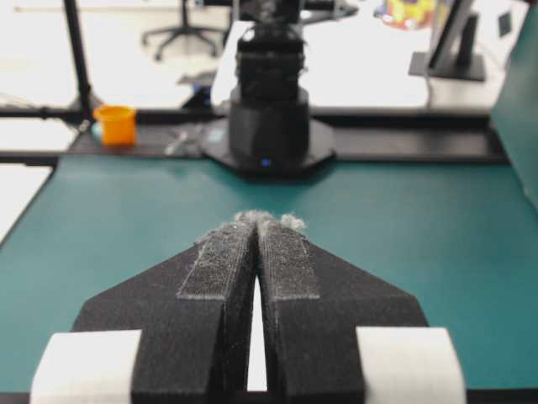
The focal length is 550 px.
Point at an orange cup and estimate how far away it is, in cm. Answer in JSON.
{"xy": [116, 119], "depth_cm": 84.1}
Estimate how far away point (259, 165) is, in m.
0.774
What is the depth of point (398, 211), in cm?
71.6
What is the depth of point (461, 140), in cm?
91.1
